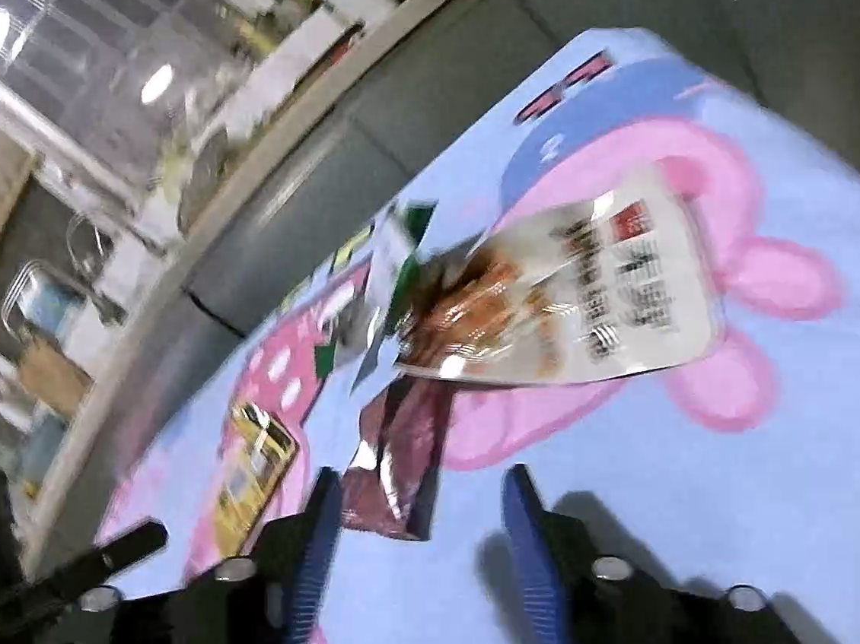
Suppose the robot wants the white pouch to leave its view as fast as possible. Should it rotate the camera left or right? left
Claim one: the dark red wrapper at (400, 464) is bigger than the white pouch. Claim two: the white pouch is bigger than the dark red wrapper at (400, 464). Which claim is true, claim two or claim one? claim two
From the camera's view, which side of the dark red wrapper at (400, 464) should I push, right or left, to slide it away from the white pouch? right
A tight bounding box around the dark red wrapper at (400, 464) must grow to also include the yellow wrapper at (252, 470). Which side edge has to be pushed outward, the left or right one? left
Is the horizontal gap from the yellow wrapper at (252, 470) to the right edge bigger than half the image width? yes
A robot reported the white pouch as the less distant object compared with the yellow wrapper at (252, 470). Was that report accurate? yes
